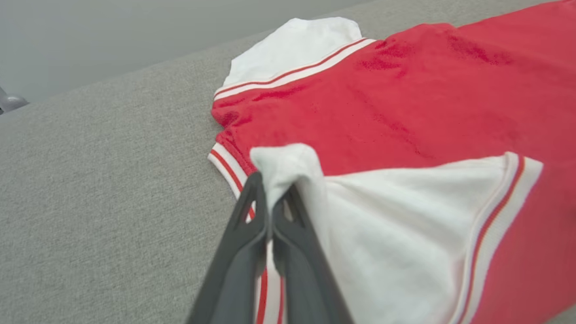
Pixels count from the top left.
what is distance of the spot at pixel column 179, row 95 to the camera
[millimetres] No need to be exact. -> 304 mm.
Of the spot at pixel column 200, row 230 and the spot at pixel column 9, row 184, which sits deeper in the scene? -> The spot at pixel column 9, row 184.
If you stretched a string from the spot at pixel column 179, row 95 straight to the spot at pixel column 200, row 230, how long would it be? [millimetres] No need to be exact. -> 155 mm.
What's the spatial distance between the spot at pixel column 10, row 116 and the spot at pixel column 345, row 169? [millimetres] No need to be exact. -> 374 mm.
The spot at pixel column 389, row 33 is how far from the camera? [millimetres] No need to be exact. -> 348 mm.
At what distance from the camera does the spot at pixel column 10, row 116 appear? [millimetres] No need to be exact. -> 329 mm.
